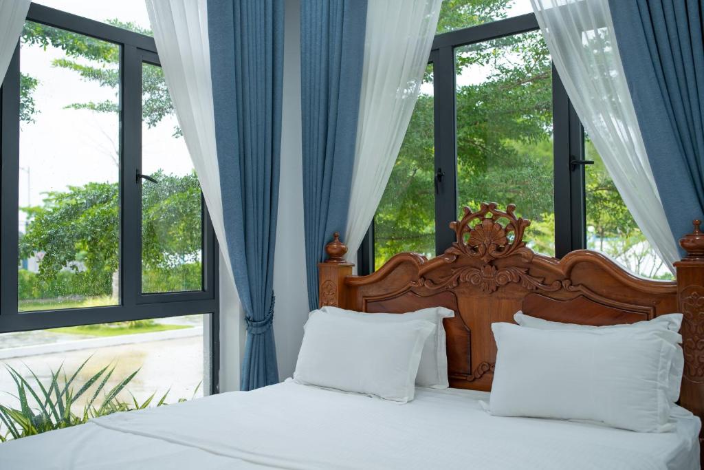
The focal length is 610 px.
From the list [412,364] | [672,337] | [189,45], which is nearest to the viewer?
[672,337]

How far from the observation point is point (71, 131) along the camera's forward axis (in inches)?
106

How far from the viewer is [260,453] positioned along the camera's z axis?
68.9 inches

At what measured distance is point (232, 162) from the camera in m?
2.98

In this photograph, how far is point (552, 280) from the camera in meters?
2.51

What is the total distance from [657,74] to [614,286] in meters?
0.82

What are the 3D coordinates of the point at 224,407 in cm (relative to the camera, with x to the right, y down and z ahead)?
(-48, 64, 228)

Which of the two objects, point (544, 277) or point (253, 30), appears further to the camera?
point (253, 30)

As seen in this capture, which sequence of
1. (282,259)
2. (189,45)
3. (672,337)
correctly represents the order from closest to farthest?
(672,337)
(189,45)
(282,259)

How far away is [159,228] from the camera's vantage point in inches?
118

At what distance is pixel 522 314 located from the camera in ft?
8.15

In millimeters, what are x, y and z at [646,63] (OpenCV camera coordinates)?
(1114, -647, 2303)

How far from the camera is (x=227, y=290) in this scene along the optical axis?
10.6 feet

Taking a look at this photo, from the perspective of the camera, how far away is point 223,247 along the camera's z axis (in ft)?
9.98

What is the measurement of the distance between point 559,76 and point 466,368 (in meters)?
1.33

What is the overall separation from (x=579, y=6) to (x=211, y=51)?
1.69 m

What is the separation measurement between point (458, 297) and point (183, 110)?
1.56 meters

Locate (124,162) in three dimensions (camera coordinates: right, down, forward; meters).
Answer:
(-1.06, -0.34, 2.85)

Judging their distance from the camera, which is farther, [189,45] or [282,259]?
[282,259]

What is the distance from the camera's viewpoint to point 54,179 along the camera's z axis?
262cm

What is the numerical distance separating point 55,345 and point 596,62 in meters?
2.57

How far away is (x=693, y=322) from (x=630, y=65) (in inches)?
38.9

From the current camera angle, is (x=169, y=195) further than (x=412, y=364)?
Yes
